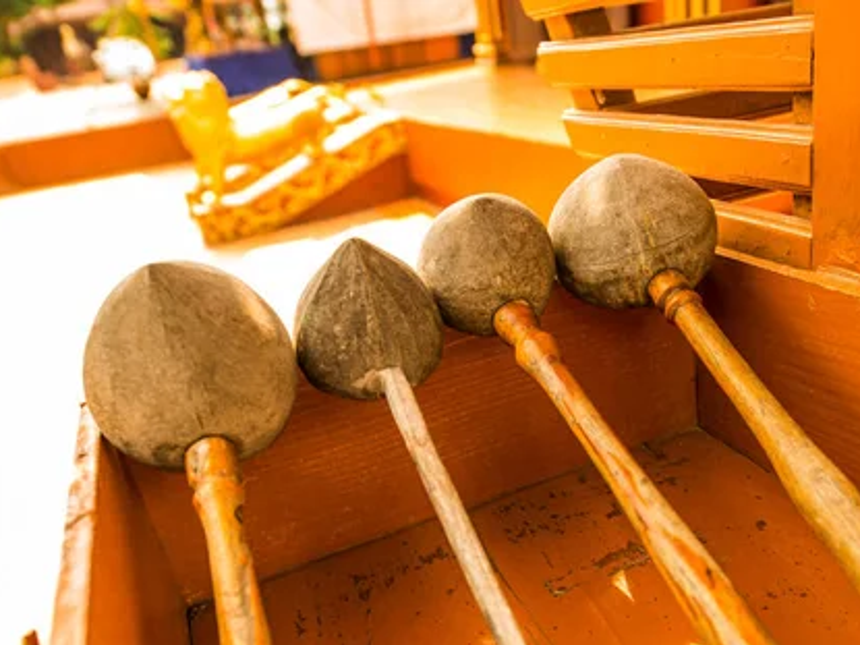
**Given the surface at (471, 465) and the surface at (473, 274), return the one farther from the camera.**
the surface at (471, 465)

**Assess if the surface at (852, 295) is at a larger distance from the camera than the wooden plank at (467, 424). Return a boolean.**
false

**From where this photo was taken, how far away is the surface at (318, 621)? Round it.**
about 54 centimeters

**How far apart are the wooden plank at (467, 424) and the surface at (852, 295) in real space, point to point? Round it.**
about 23 centimeters

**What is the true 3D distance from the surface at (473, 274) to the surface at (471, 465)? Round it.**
about 14 centimeters

